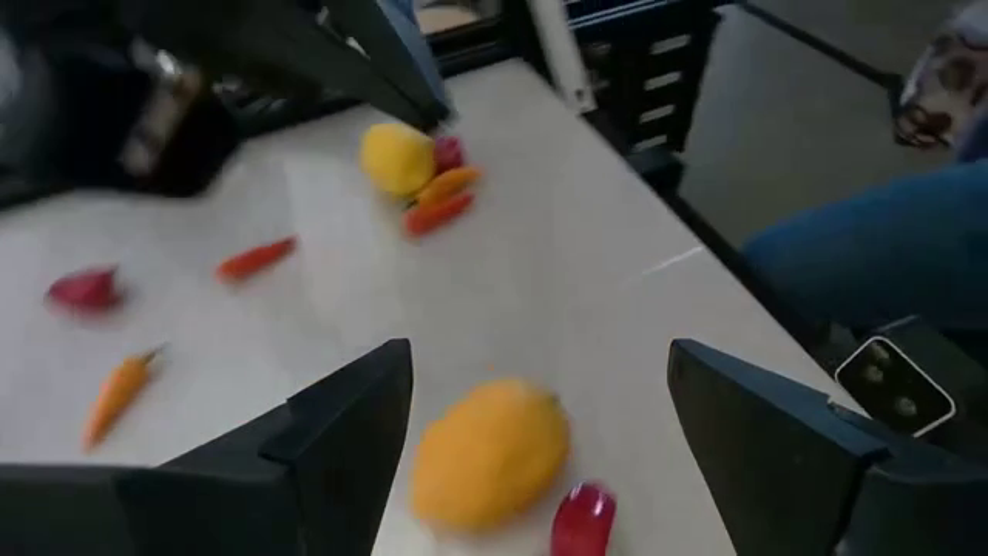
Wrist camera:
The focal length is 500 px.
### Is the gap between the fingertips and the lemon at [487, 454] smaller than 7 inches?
yes

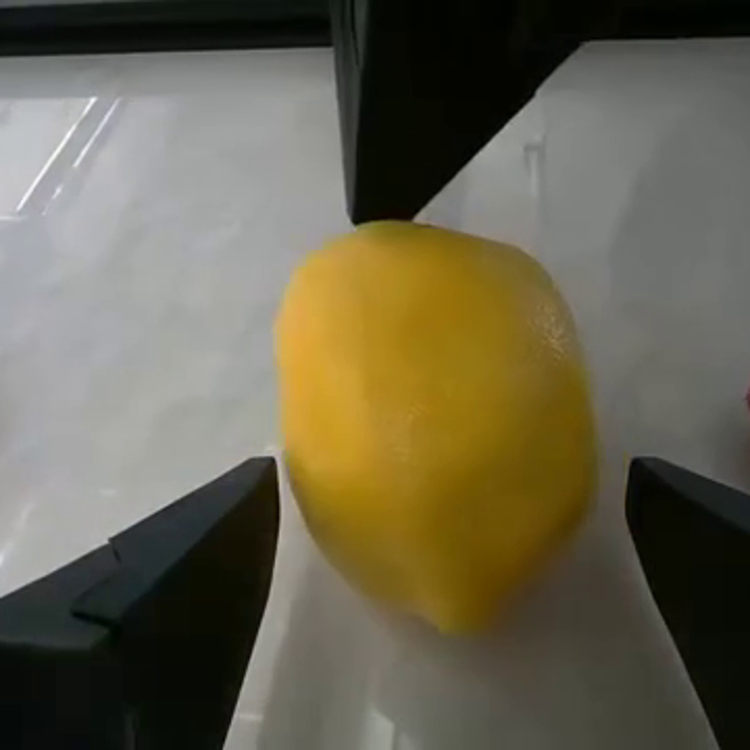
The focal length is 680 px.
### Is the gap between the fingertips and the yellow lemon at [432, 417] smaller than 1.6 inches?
yes

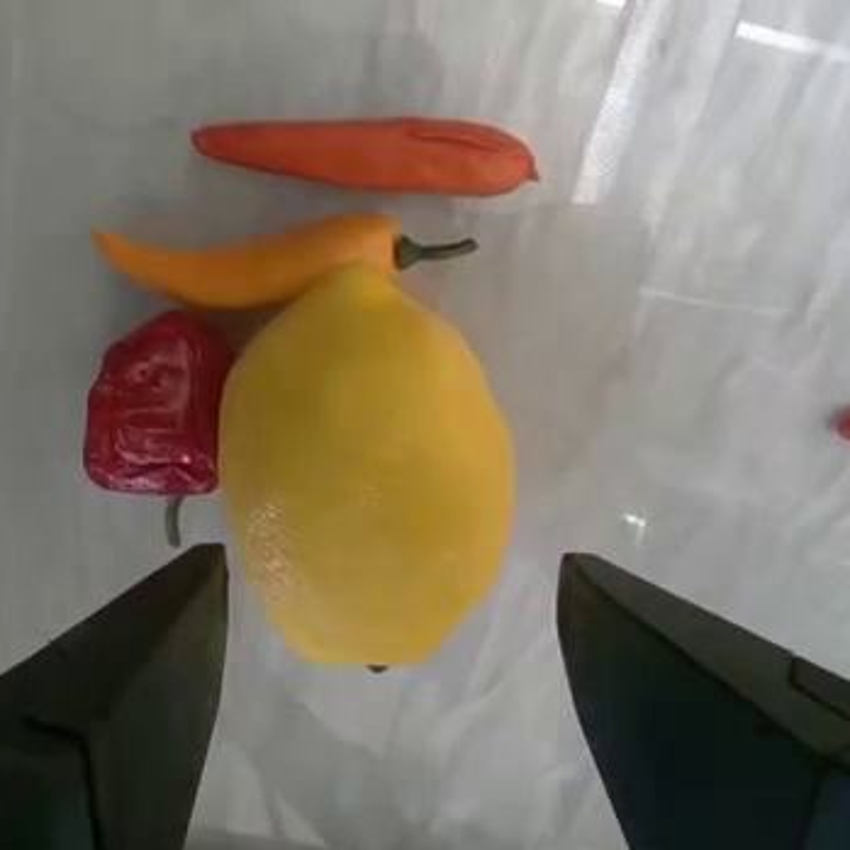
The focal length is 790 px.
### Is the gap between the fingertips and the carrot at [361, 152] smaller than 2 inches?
no

